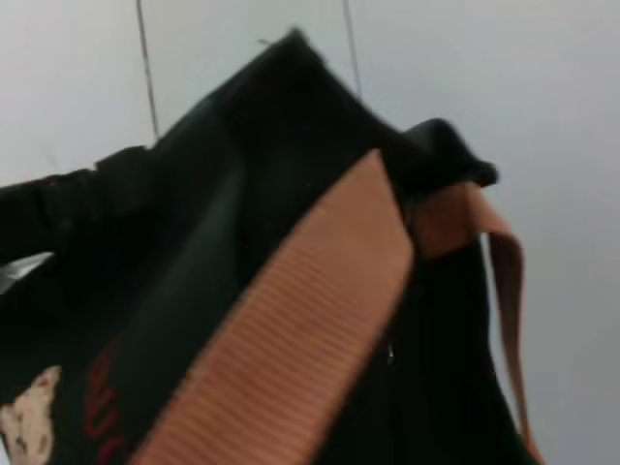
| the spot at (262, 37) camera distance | 74.4 cm |
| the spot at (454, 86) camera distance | 56.4 cm |
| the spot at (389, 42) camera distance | 61.3 cm |
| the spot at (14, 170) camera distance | 77.6 cm |
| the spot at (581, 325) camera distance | 49.3 cm |
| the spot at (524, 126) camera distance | 51.9 cm |
